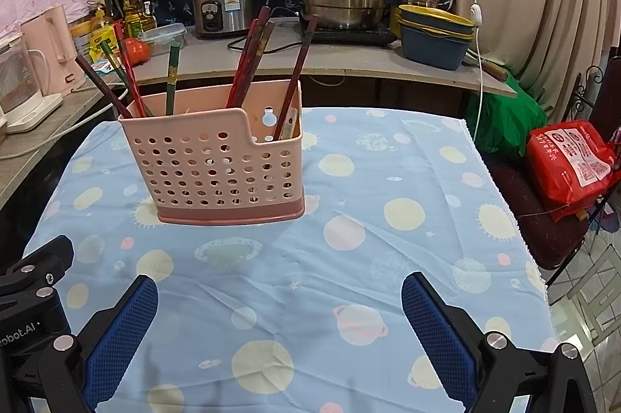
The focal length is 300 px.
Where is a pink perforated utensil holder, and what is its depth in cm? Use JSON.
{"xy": [211, 167], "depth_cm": 30.2}
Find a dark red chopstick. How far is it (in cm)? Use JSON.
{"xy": [314, 19], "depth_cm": 27.3}
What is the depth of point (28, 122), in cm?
47.0
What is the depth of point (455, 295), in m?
0.259
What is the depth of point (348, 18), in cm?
74.8
